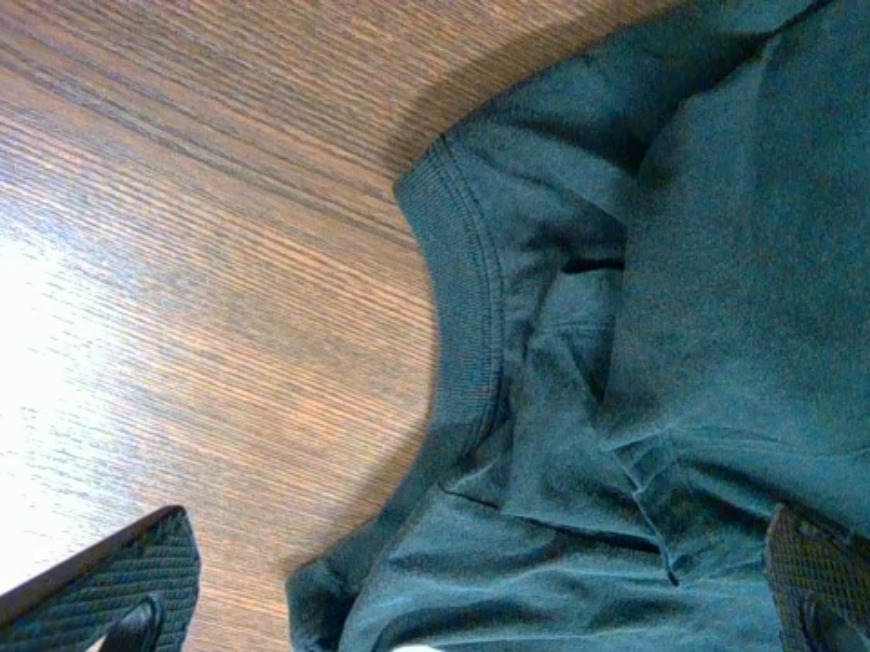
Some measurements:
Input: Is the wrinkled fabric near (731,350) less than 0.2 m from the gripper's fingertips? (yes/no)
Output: Yes.
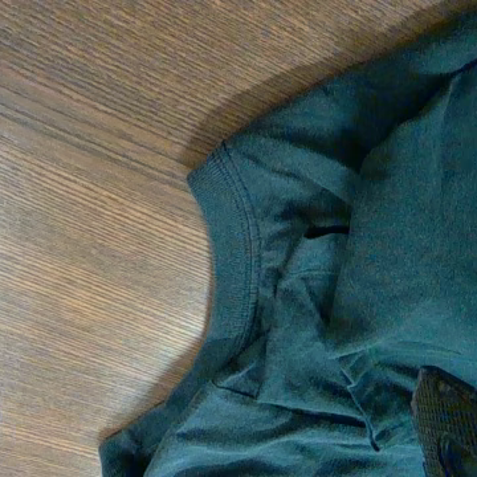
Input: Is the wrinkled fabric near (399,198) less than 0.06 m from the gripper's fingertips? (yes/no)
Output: No.
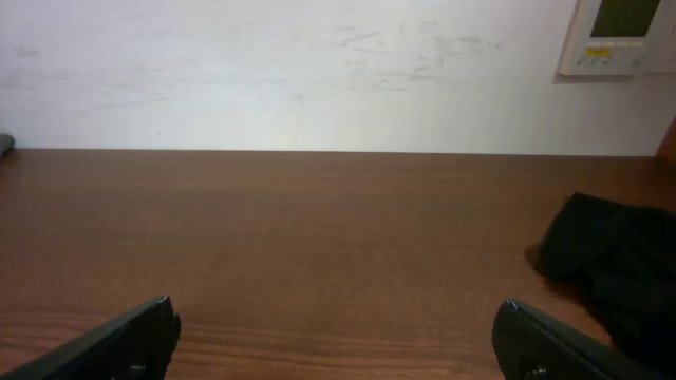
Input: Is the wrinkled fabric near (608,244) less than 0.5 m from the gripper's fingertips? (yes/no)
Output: Yes.
